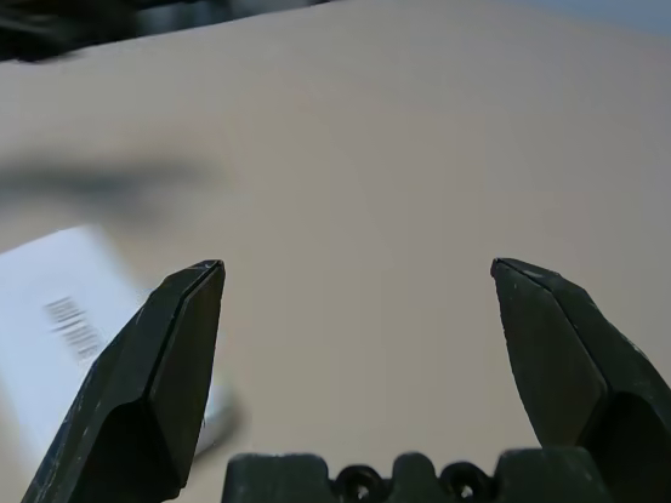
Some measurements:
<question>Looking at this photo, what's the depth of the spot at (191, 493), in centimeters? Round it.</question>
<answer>Approximately 22 cm</answer>
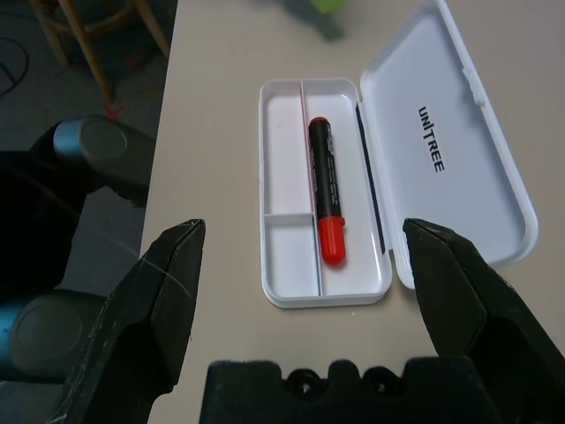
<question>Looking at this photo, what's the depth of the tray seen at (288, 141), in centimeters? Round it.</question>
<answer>Approximately 29 cm</answer>
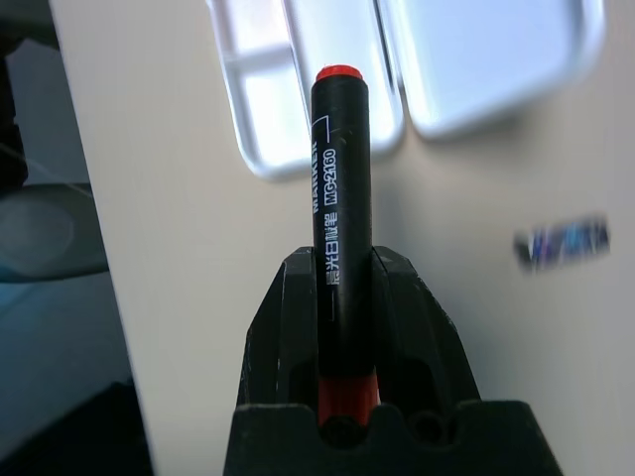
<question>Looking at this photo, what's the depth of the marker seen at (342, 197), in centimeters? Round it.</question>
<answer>Approximately 12 cm</answer>
